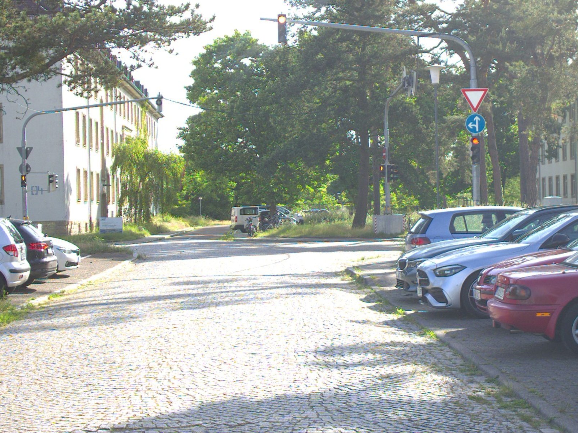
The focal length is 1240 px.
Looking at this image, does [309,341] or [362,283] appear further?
[362,283]

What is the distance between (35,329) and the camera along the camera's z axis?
16.4 m

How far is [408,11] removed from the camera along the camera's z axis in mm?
61328

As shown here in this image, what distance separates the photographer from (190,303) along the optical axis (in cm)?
1971

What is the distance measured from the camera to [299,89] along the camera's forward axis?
211 feet

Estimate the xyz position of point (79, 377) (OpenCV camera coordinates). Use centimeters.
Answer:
(-191, 145, 1127)

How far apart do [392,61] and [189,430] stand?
5225cm

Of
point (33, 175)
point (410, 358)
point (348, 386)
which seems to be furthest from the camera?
point (33, 175)

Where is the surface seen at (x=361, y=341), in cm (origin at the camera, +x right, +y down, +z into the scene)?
(83, 143, 1425)

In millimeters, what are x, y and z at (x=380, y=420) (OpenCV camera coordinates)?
(664, 1475, 8999)

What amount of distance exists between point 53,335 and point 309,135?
5159 centimetres

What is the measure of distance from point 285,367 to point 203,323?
15.3 feet

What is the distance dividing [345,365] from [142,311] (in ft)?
23.0

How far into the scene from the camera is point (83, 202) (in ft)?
238

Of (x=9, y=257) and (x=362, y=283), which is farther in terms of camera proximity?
(x=362, y=283)

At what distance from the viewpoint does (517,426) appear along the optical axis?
29.7 ft

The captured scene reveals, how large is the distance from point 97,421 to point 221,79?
70252 millimetres

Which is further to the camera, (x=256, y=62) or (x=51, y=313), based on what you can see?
(x=256, y=62)

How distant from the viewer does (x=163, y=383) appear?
424 inches

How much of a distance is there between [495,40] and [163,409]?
47.2m

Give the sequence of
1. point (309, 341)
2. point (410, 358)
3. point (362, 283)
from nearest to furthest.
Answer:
point (410, 358) → point (309, 341) → point (362, 283)

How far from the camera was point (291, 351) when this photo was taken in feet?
42.9

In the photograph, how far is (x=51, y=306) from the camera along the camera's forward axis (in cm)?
2114
